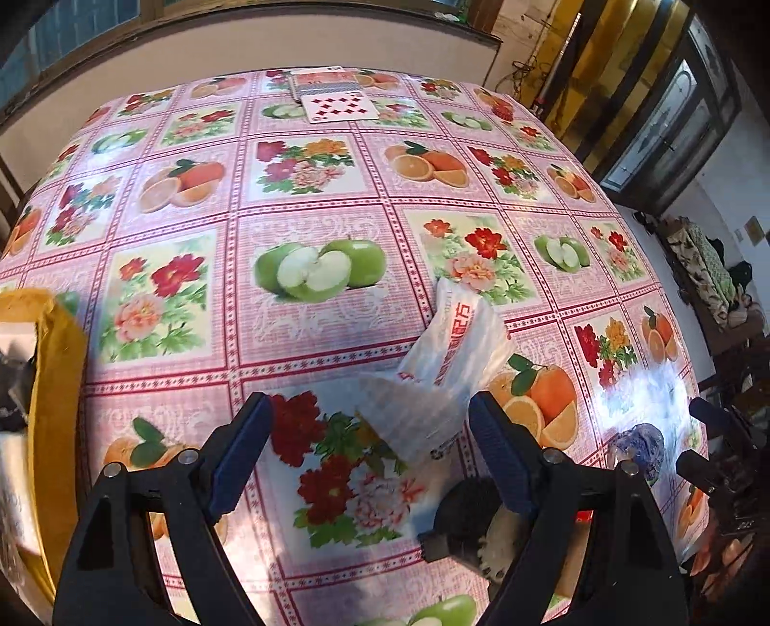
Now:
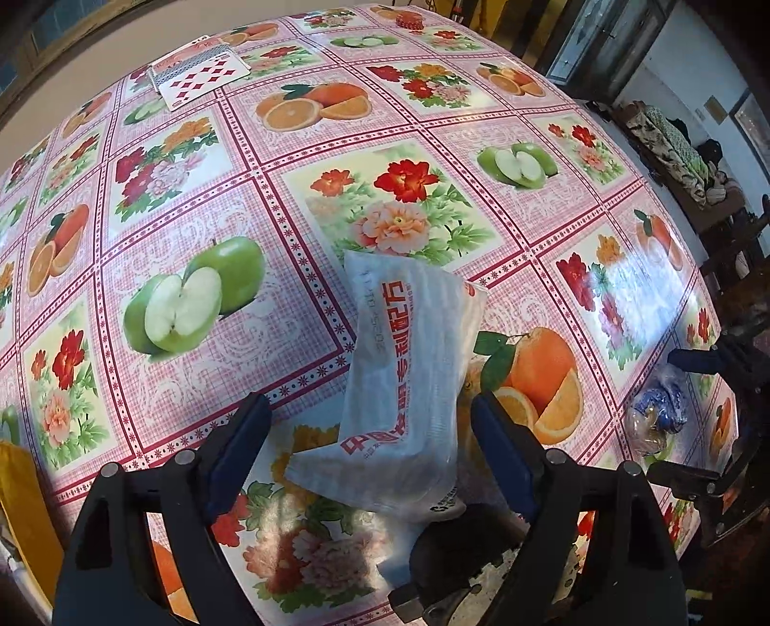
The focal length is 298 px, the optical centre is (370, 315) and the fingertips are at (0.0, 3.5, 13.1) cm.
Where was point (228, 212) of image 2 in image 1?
[362, 220]
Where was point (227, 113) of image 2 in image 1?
[361, 146]
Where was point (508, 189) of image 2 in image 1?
[551, 268]
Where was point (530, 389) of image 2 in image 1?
[542, 404]
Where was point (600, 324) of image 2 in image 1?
[599, 379]
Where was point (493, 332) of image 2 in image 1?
[524, 357]
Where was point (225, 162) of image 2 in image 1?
[361, 184]
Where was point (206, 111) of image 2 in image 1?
[343, 136]
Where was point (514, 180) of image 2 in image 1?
[557, 263]
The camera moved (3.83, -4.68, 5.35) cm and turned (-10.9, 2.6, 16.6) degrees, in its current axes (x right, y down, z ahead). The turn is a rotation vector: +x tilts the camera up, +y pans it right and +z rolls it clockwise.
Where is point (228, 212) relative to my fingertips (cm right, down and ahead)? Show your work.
Same point in image 1: (362, 220)
Lens distortion: too large to triangulate
Depth ≈ 14.7 cm
Right of the camera ≈ -8.0 cm
Down from the camera ≈ -5.8 cm
Offset = (right, down, depth) − fingertips = (-8.0, -5.8, 14.7) − (0.0, 3.5, 13.1) = (-8.0, -9.3, 1.6) cm
Between the fingers? no
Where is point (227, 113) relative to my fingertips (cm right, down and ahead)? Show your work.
Same point in image 1: (361, 146)
Lens distortion: too large to triangulate
Depth ≈ 17.7 cm
Right of the camera ≈ -11.4 cm
Down from the camera ≈ -16.2 cm
Offset = (right, down, depth) − fingertips = (-11.4, -16.2, 17.7) − (0.0, 3.5, 13.1) = (-11.4, -19.7, 4.6) cm
Between the fingers? no
